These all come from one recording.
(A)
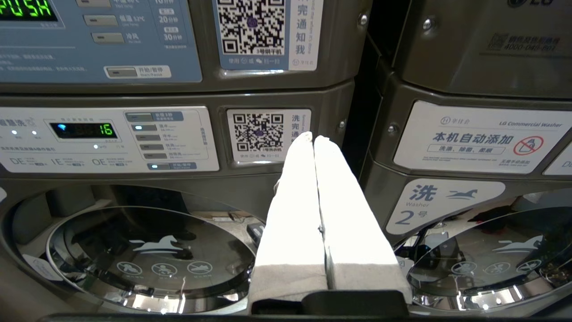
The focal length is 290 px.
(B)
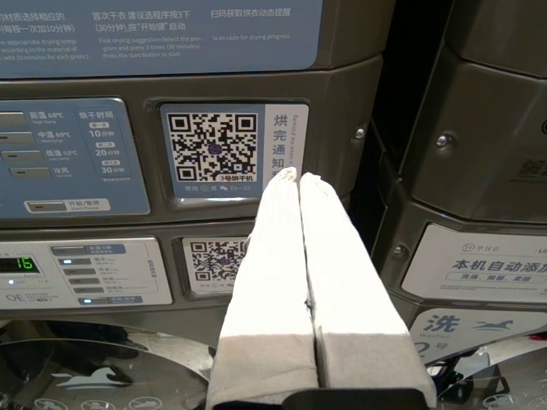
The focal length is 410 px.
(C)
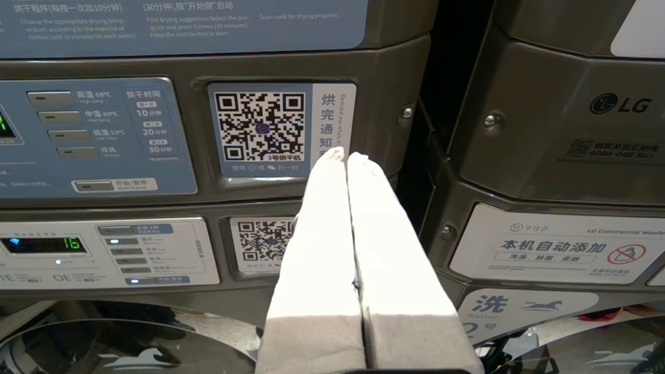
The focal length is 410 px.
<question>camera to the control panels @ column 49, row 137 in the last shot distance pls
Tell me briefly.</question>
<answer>It's roughly 27.4 cm from the lens.</answer>
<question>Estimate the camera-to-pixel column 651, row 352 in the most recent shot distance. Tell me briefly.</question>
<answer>Somewhere near 64.6 cm.</answer>
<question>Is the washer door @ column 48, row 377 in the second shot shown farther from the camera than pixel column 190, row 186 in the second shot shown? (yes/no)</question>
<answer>yes</answer>
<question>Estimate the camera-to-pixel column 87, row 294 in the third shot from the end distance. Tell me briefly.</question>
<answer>65.8 cm.</answer>
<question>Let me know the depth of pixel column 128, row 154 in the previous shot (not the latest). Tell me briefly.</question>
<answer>Looks like 28.4 cm.</answer>
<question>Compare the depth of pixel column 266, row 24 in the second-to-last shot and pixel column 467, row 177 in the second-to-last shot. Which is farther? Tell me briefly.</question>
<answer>The farther one is pixel column 467, row 177 in the second-to-last shot.</answer>
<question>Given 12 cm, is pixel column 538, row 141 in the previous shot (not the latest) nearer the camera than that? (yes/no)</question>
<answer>no</answer>
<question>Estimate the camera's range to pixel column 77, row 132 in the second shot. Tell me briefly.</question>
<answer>Its depth is about 26.9 cm.</answer>
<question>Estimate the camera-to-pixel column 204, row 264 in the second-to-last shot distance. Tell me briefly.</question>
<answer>It's 39.2 cm away.</answer>
